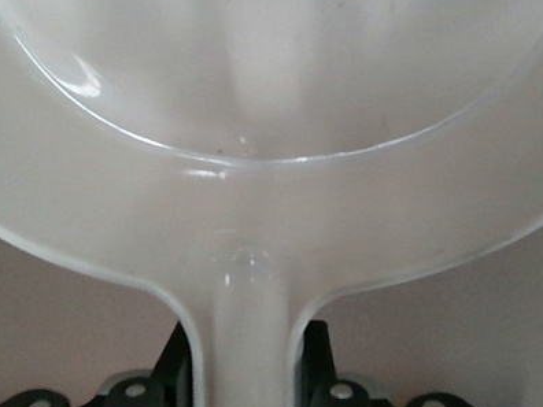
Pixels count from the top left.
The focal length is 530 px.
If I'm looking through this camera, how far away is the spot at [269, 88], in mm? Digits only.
172
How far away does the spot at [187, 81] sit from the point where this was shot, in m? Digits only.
0.17
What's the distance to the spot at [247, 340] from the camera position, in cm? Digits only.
14
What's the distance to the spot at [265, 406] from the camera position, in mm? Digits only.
136
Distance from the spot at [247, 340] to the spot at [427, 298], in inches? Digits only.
5
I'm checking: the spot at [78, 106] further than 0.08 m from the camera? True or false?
true
